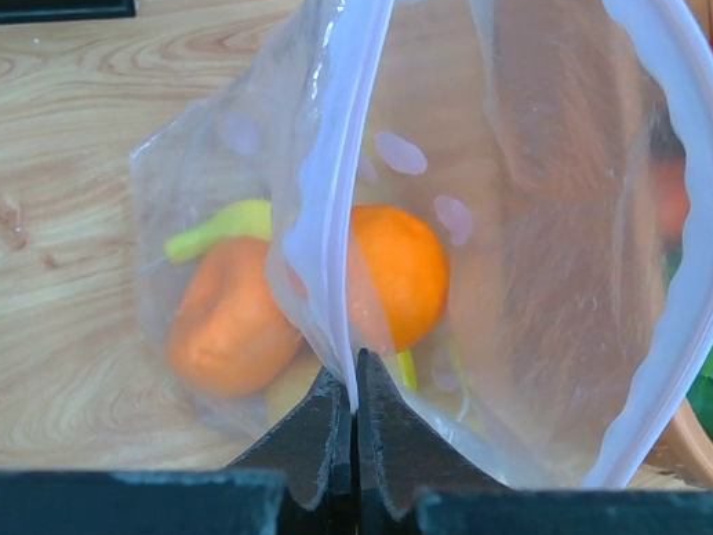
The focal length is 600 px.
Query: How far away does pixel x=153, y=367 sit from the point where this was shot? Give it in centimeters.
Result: The camera is 34.0 cm from pixel x=153, y=367.
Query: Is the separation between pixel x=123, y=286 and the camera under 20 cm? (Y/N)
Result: N
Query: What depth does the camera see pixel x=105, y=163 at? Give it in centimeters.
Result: 36.1 cm or so.
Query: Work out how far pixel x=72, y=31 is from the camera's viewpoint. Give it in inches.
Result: Estimated at 14.7 in.
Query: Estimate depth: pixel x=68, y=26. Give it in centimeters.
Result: Somewhere near 37.5 cm.
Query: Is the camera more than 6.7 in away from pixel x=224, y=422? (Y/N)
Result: Y
